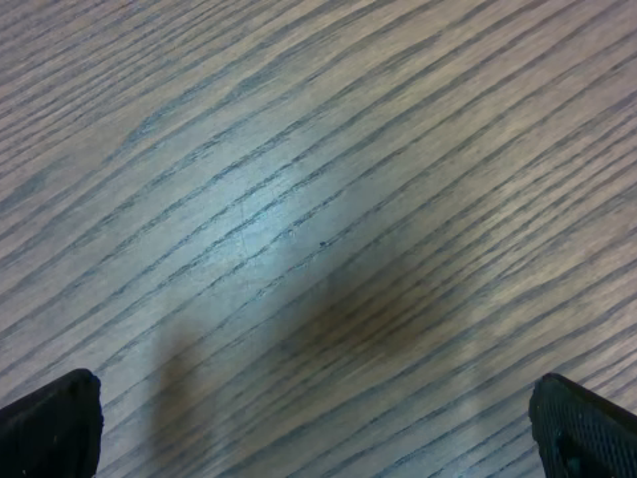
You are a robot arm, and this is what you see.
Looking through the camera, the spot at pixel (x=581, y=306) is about 14.9 centimeters away.
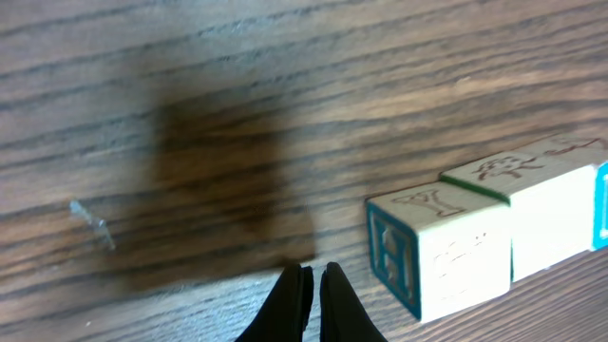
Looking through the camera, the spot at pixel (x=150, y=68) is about 8.1 centimeters away.
